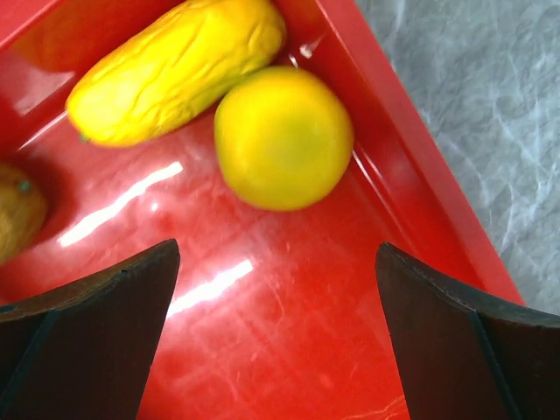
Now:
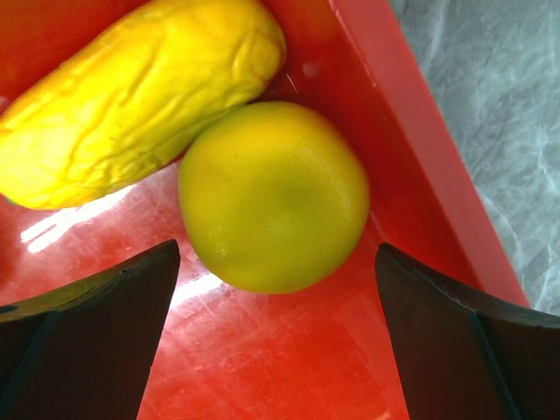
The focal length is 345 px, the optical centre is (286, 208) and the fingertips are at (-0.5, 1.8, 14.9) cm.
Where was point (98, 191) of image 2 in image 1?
[149, 129]
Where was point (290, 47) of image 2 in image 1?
[290, 32]
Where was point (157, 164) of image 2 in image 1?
[191, 112]
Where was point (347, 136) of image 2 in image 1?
[332, 91]
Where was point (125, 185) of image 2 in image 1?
[168, 128]
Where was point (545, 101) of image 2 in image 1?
[493, 61]
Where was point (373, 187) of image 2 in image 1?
[354, 129]
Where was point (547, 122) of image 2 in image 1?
[497, 78]
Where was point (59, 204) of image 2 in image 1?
[120, 139]
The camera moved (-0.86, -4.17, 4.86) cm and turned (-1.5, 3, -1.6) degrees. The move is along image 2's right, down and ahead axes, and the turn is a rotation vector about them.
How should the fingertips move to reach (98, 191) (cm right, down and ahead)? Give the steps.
Match in image 1: (149, 129)
Lens distortion: small
Corrected for the turn = (149, 129) rotated by (1.5, -3, 1.6) degrees = (129, 113)
Parallax in y = 113 - 191 = -78 px
Pixels from centre = 113 - 208 = -95 px
Depth = (focal length · move down - pixels from centre · move ahead) / parallax = (345 · (-4.17) - (-95) · 4.86) / (-78) = (-1438.65 - (-461.7)) / (-78) = -976.95 / (-78) = 12.5 cm
Right of the camera = (x - centre x) · depth / focal length = (98 - 286) · 12.5 / 345 = -6.8 cm
Down from the camera = (y - centre y) · depth / focal length = (191 - 208) · 12.5 / 345 = -0.6 cm
Offset = (right, down, depth) - fingertips = (-6.8, -0.6, 12.5) - (-0.5, 1.8, 14.9) = (-6.3, -2.4, -2.4) cm
If I closed now, would that point be between the fingertips? no
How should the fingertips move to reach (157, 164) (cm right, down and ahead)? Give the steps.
Match in image 1: (191, 112)
Lens distortion: small
Corrected for the turn = (191, 112) rotated by (1.5, -3, 1.6) degrees = (173, 98)
Parallax in y = 98 - 164 = -66 px
Pixels from centre = 98 - 208 = -110 px
Depth = (focal length · move down - pixels from centre · move ahead) / parallax = (345 · (-4.17) - (-110) · 4.86) / (-66) = (-1438.65 - (-534.6)) / (-66) = -904.05 / (-66) = 13.7 cm
Right of the camera = (x - centre x) · depth / focal length = (157 - 286) · 13.7 / 345 = -5.1 cm
Down from the camera = (y - centre y) · depth / focal length = (164 - 208) · 13.7 / 345 = -1.7 cm
Offset = (right, down, depth) - fingertips = (-5.1, -1.7, 13.7) - (-0.5, 1.8, 14.9) = (-4.6, -3.5, -1.2) cm
If I closed now, would that point be between the fingertips? no
